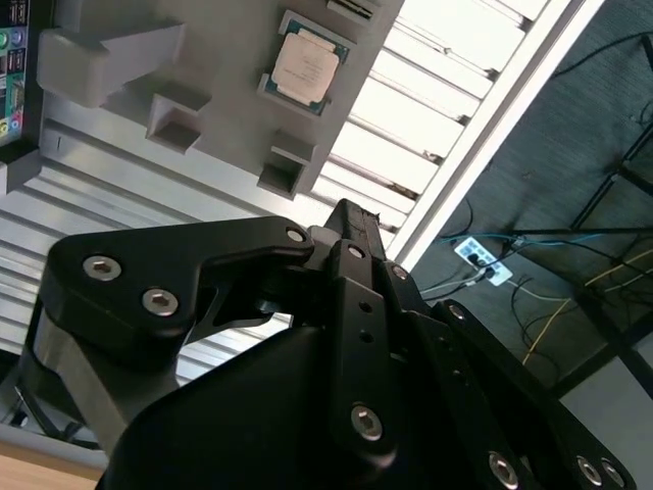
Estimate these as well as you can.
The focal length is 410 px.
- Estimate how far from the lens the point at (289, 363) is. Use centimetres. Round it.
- Measured from the camera, the point at (289, 363) is 8 centimetres away.
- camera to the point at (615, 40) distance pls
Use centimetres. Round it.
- In camera coordinates, the point at (615, 40) has a depth of 103 centimetres.
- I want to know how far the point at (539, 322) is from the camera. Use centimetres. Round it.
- From where the picture was taken, the point at (539, 322) is about 153 centimetres away.
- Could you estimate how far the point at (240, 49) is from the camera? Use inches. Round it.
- The camera is separated from the point at (240, 49) by 12 inches.
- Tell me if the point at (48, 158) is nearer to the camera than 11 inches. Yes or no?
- No
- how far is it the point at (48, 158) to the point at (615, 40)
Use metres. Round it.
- The real-world distance between the point at (48, 158) and the point at (615, 40) is approximately 1.28 metres.
